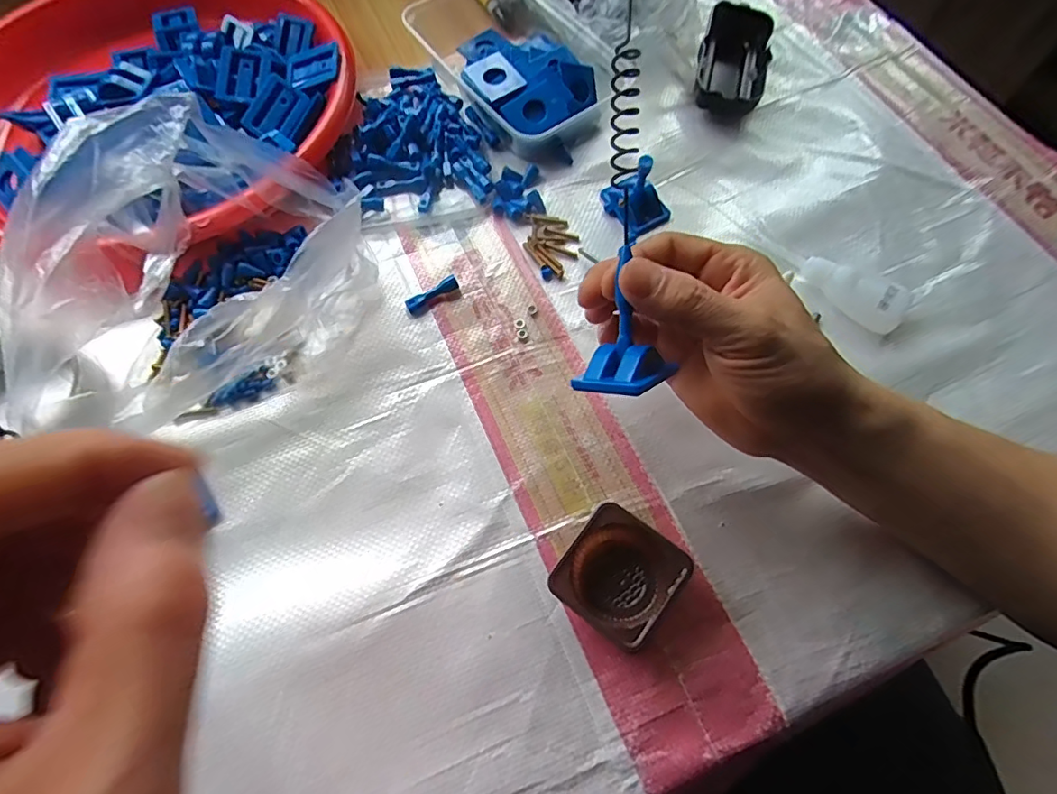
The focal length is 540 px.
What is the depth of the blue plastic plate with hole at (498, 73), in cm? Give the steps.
Edges: (480, 59), (509, 94)
Real size ~ 3.4 cm
Size in pixels = sqrt((509 - 480)**2 + (94 - 59)**2) = 45 px
Depth = focal length * real size / size in pixels = 540 * 3.4 / 45 = 40.8 cm
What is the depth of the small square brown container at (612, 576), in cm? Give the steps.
Edges: (572, 542), (665, 610)
Real size ~ 5.7 cm
Size in pixels = sqrt((665 - 572)**2 + (610 - 542)**2) = 115 px
Depth = focal length * real size / size in pixels = 540 * 5.7 / 115 = 26.8 cm
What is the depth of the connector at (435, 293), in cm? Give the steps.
Edges: (407, 311), (458, 282)
Real size ~ 3.9 cm
Size in pixels = sqrt((458 - 407)**2 + (311 - 282)**2) = 59 px
Depth = focal length * real size / size in pixels = 540 * 3.9 / 59 = 35.7 cm
